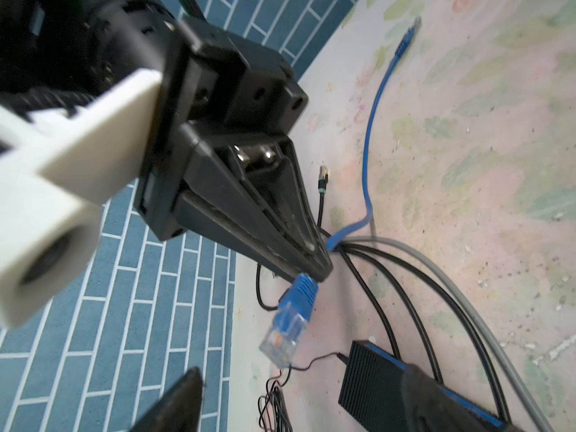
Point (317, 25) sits 57 centimeters from the camera.
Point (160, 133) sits 11 centimeters from the camera.
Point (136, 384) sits 46 centimeters from the camera.
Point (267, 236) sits 11 centimeters from the camera.
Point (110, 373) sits 45 centimeters from the camera.
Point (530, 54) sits 22 centimeters from the camera.
